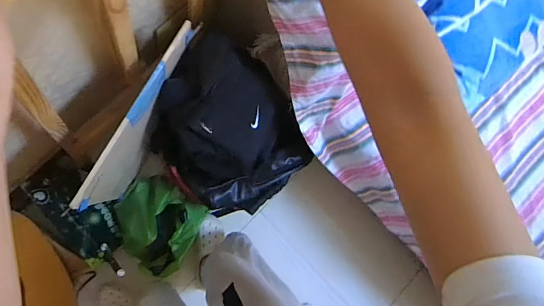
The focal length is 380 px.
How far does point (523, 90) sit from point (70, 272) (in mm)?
1493

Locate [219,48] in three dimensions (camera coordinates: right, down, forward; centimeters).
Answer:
(-12.7, -24.6, 86.4)

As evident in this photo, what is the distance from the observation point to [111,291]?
120.6 centimetres

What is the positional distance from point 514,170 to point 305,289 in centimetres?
79.7

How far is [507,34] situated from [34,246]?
151.6 cm

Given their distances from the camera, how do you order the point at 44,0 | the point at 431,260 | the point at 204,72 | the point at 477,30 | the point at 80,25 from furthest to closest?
the point at 477,30 → the point at 204,72 → the point at 80,25 → the point at 44,0 → the point at 431,260

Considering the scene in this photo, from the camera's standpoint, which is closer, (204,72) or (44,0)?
(44,0)

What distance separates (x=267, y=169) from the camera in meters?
1.147

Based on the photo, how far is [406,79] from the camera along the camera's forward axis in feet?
0.897

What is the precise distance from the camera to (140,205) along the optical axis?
1197 mm

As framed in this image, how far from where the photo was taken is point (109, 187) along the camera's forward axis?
107.3cm

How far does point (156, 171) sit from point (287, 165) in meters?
0.434

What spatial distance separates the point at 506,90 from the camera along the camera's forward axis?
3.941ft

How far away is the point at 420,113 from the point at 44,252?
1.217 metres

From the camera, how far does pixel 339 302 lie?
144.7 cm

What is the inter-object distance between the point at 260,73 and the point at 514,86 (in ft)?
2.481

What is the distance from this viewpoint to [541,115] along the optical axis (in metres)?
1.252

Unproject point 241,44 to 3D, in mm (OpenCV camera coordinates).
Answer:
(-100, -338, 1145)

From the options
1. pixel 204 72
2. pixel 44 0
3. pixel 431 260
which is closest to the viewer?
pixel 431 260

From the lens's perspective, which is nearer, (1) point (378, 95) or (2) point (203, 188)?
(1) point (378, 95)

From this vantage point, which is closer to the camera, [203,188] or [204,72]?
[204,72]

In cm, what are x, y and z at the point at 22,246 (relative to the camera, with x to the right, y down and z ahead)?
(-75.0, 28.1, 107.6)

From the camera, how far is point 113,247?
1.237m
